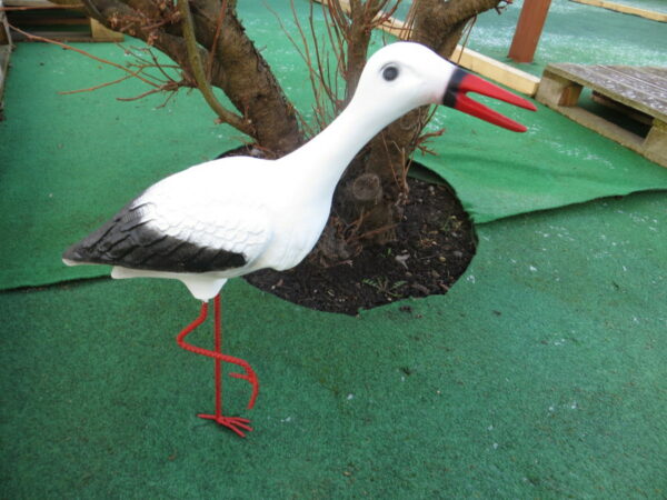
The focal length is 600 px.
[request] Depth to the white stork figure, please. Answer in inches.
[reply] 31.7in
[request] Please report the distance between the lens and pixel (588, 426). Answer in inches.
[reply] 42.9in
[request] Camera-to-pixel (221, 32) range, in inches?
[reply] 42.5in
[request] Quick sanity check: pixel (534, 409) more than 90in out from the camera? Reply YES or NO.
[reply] NO
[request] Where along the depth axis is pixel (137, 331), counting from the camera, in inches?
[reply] 46.1in
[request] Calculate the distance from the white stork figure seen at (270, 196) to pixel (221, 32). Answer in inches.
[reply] 17.2in
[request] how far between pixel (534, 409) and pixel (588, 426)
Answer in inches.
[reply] 3.9in
